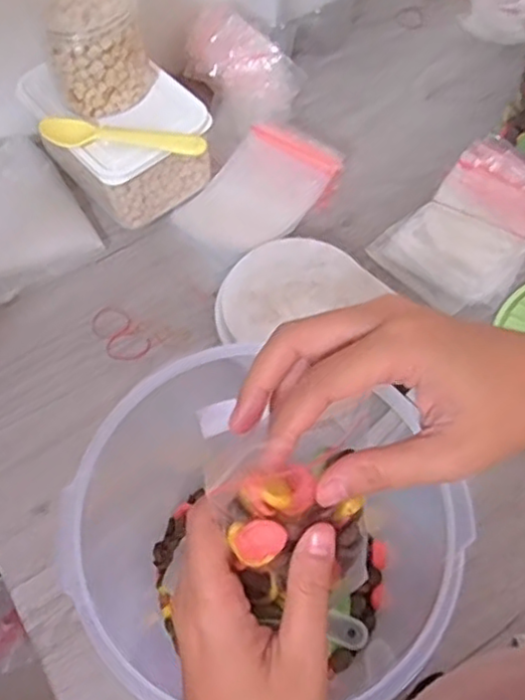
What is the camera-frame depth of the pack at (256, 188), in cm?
67.4
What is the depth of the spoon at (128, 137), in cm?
62.3
